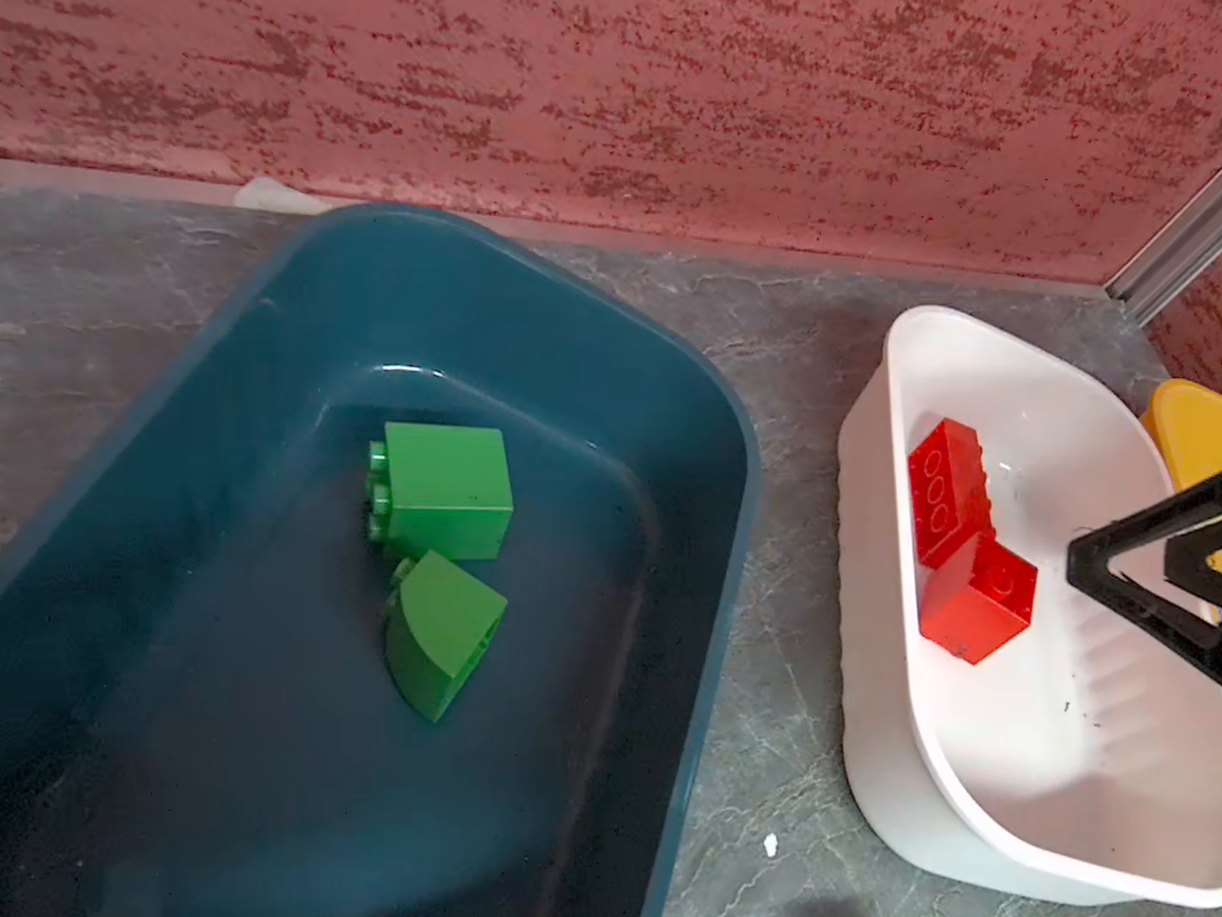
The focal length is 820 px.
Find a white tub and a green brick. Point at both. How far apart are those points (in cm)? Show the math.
White tub: pixel (1054, 768), depth: about 36.7 cm
Green brick: pixel (435, 466), depth: about 26.9 cm
Difference across the image: about 27.1 cm
Depth difference = 36.7 - 26.9 = 9.8 cm
Straight-line distance = sqrt(difference across the image^2 + depth difference^2) = sqrt(27.1^2 + 9.8^2) = 28.8 cm
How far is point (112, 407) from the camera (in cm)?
26.9
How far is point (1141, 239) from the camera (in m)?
0.635
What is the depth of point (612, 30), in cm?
34.9
